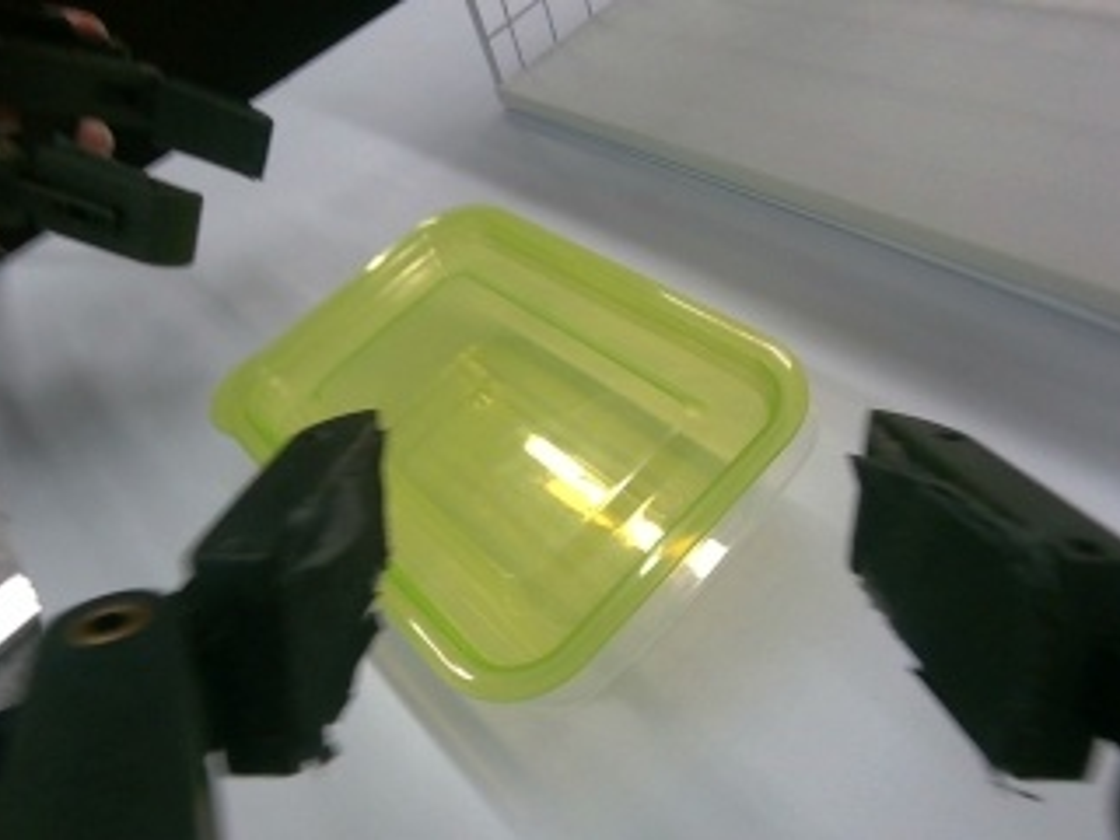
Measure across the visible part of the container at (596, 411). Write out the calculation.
Real size ≈ 14.2 cm
Opposite edges: (387, 253), (683, 598)
Size in the image = √((683 - 387)² + (598 - 253)²) = 455 px
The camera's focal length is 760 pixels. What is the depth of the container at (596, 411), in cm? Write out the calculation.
Distance = focal length · real size / size in the image = 760 · 14.2 / 455 = 23.7 cm
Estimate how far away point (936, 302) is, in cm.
24.1
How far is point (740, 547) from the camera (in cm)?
21.0
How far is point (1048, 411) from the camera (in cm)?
20.9
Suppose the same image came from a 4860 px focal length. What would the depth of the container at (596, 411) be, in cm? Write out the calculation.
Distance = focal length · real size / size in the image = 4860 · 14.2 / 455 = 151.7 cm
